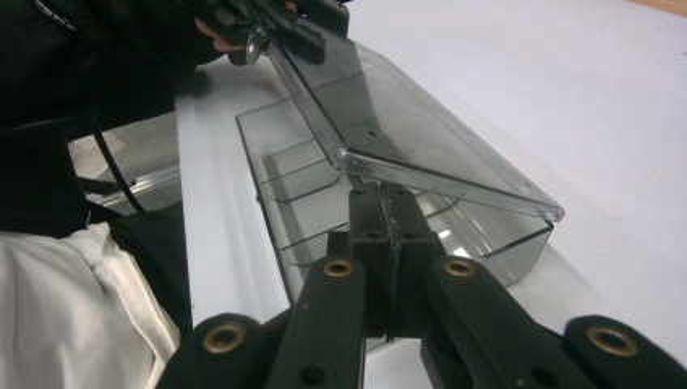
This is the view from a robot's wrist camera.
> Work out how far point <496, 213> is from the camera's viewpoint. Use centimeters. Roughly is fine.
22 cm.
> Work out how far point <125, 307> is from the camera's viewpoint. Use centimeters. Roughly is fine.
25 cm.
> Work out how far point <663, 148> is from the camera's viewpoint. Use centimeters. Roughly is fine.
24 cm.
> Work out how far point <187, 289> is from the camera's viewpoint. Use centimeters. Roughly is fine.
28 cm.
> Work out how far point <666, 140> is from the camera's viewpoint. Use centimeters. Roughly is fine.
24 cm.
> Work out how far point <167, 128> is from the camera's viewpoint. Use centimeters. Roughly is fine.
156 cm.
